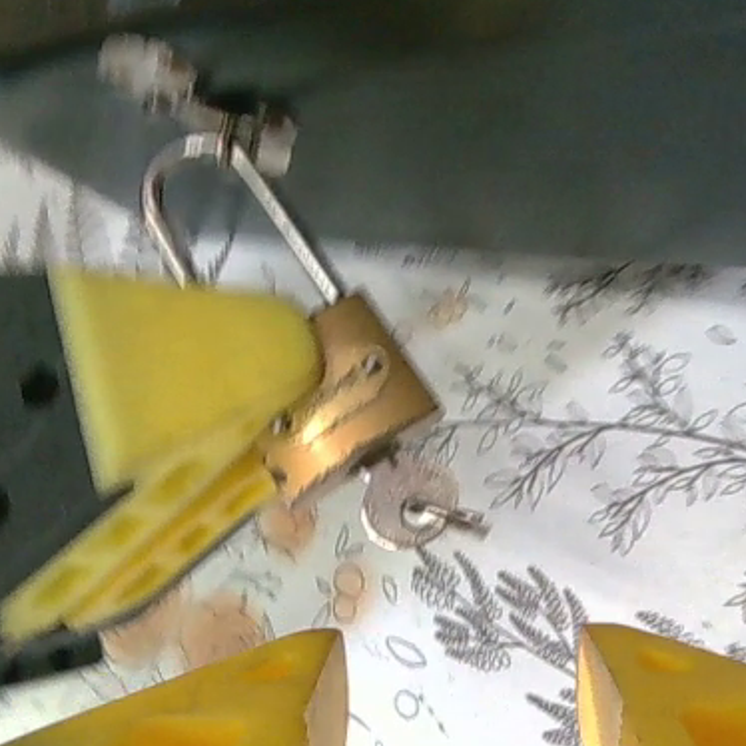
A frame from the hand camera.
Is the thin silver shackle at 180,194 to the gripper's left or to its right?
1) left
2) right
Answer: 1
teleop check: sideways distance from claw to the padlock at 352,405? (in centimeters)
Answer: left 1.7 cm
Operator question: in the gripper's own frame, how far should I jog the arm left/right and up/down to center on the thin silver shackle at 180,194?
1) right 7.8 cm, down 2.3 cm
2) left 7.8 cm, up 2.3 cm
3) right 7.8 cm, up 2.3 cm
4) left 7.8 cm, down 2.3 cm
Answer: 2
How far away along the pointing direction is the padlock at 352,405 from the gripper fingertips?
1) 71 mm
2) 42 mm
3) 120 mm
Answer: 2
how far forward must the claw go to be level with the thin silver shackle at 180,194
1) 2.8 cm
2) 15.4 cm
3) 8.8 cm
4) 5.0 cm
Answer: 2
